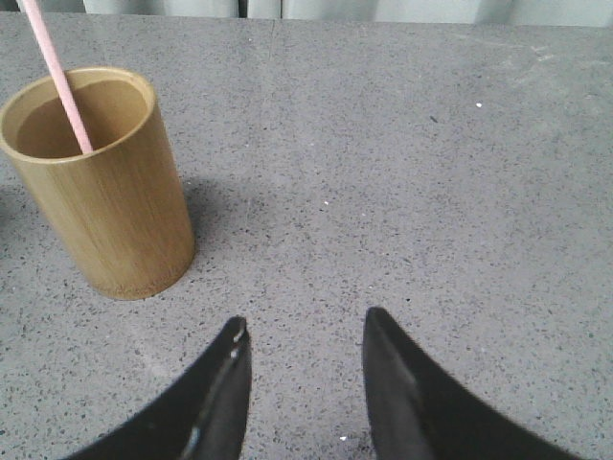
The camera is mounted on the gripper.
[INFO] the holder depth: 23.8 centimetres
[INFO] chopstick visible: Yes
